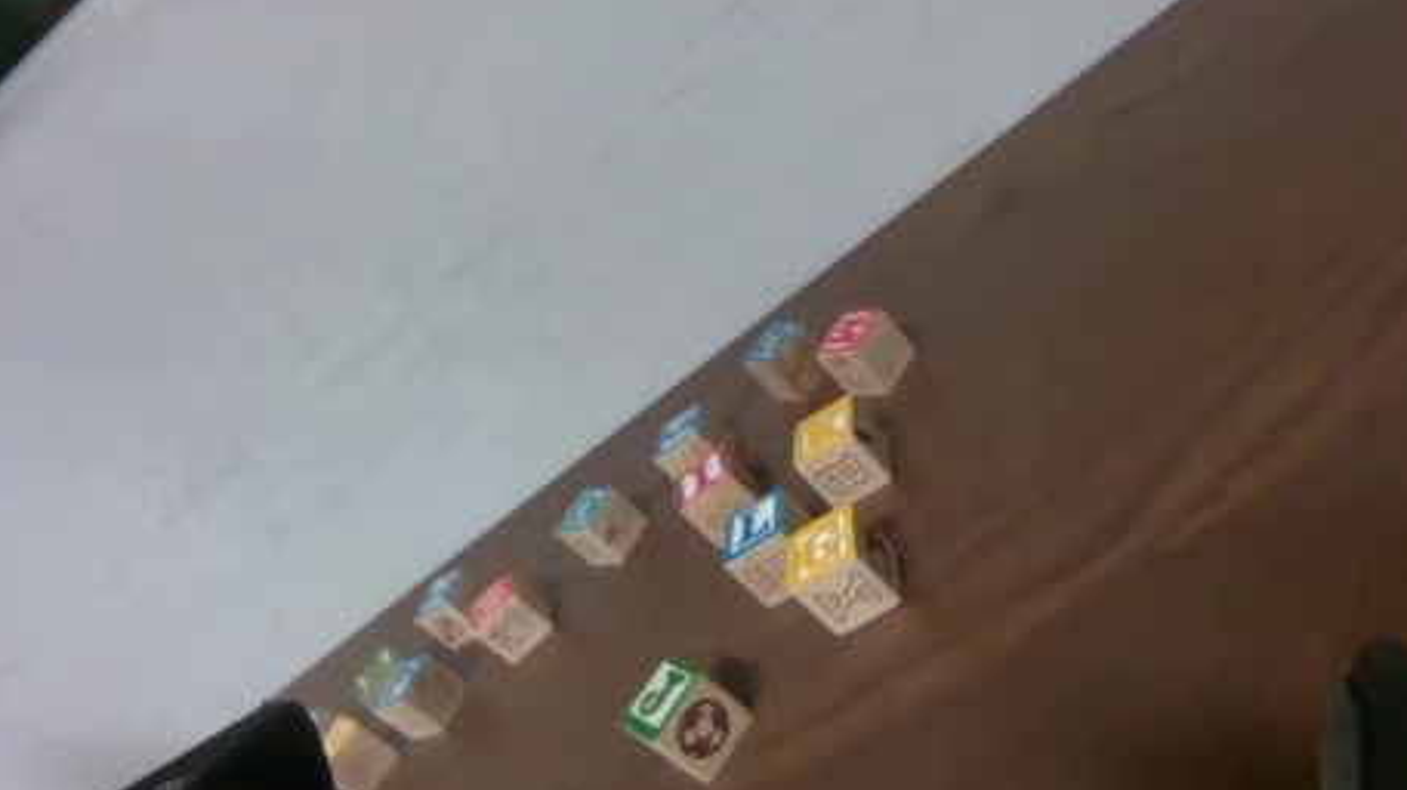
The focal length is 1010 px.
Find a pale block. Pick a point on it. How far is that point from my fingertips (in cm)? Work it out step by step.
Where the fingertips would meet: pixel (797, 761), depth: about 9.5 cm
Pale block: pixel (865, 353), depth: about 46.3 cm
Ahead = object depth - fingertip depth = 46.3 - 9.5 = 36.8 cm
Right of the fingertips: about 3.1 cm
Down from the fingertips: about -5.3 cm
Straight-line distance = sqrt(ahead^2 + right^2 + down^2) = sqrt(36.8^2 + 3.1^2 + (-5.3)^2) = 37.3 cm
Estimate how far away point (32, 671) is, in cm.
69.3
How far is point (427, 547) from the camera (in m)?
0.683
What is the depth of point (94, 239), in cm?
55.9
